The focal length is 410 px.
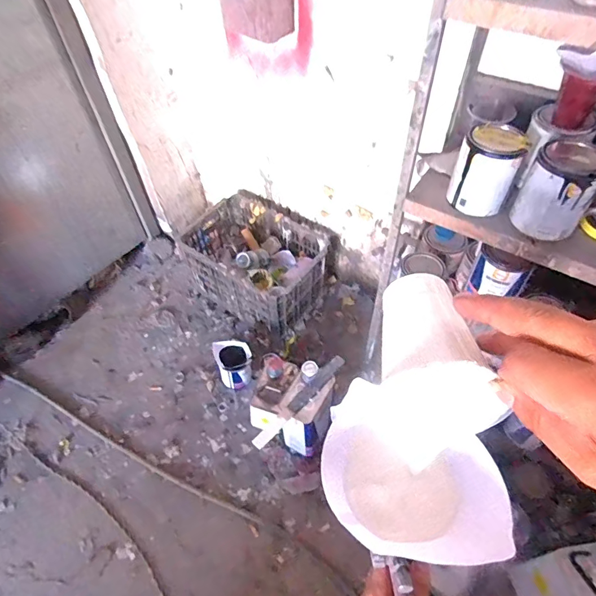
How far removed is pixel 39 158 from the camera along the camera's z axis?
1.390 metres

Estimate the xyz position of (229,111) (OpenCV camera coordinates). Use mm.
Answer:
(-252, -692, 1539)

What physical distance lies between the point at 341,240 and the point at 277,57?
2.215ft

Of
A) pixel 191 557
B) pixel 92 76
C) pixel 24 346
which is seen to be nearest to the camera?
pixel 191 557

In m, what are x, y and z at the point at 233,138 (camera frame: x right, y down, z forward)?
(-0.253, -0.625, 1.626)

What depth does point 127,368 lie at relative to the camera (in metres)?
1.569

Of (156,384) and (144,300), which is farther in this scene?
(144,300)

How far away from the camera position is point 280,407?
119.8cm

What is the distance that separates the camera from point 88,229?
1.707 metres

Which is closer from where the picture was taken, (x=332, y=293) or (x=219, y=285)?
(x=219, y=285)

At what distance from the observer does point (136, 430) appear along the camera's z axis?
4.605 feet

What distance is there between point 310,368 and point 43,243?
3.746 ft

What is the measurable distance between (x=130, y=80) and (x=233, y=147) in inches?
16.51

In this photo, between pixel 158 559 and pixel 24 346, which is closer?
pixel 158 559

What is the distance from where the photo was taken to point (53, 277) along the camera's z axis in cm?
166.2

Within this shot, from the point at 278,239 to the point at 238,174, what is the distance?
1.078 ft

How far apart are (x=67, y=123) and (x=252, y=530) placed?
1.433m

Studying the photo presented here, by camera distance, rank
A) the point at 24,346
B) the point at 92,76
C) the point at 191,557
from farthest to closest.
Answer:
the point at 24,346 > the point at 92,76 > the point at 191,557

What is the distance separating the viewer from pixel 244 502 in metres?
1.272

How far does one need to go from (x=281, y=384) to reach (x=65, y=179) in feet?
3.504

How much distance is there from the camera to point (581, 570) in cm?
86.9

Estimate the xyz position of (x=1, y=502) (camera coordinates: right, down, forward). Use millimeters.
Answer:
(-914, 631, 1280)

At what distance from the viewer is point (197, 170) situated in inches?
73.85
